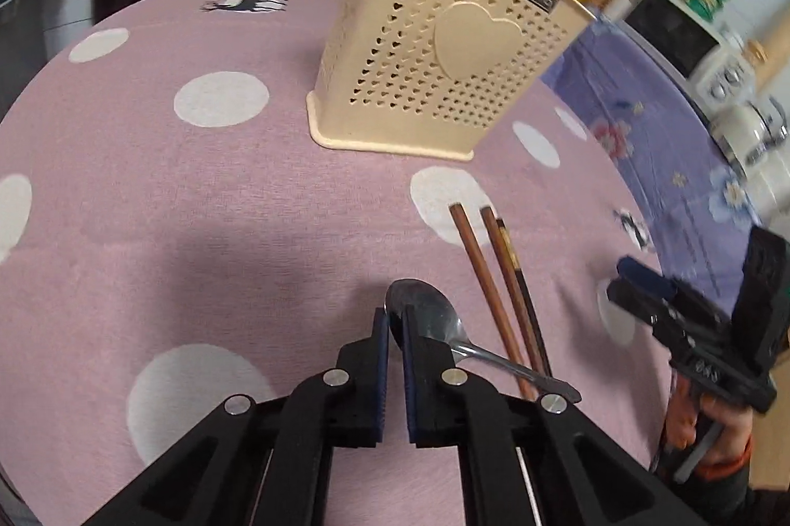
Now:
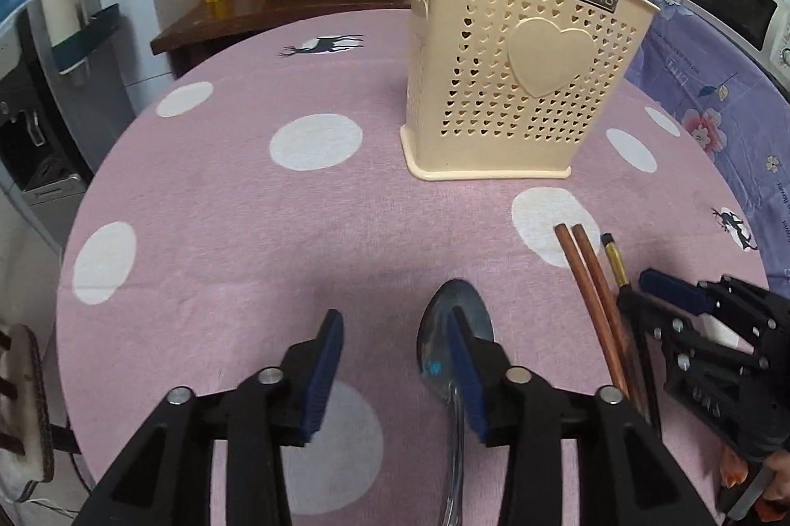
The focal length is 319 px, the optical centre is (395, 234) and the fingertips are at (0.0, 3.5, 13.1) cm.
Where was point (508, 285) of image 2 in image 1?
[402, 257]
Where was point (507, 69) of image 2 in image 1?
[429, 47]
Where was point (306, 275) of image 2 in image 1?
[197, 236]
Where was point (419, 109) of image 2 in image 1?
[332, 75]
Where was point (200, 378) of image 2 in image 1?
[91, 349]
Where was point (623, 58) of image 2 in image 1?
[547, 57]
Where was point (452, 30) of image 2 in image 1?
[385, 0]
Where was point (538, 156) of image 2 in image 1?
[443, 136]
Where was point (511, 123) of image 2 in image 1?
[422, 100]
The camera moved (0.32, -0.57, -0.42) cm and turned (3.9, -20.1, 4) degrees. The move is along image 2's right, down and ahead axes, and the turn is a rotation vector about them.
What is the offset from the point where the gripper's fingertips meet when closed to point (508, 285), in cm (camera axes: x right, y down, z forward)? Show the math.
Same point in image 1: (402, 257)
Lens distortion: too large to triangulate
Depth by eye ≈ 16.7 cm
Right of the camera ≈ 6.2 cm
Down from the camera ≈ 2.8 cm
Offset = (right, down, depth) - fingertips = (6.2, 2.8, 16.7) - (0.0, 3.5, 13.1) = (6.2, -0.7, 3.6) cm
Between the fingers? no
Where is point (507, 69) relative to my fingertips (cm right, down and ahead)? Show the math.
Same point in image 1: (429, 47)
Lens distortion: too large to triangulate
Depth by eye ≈ 14.3 cm
Right of the camera ≈ 5.9 cm
Down from the camera ≈ -8.6 cm
Offset = (right, down, depth) - fingertips = (5.9, -8.6, 14.3) - (0.0, 3.5, 13.1) = (5.9, -12.1, 1.2) cm
Between the fingers? no
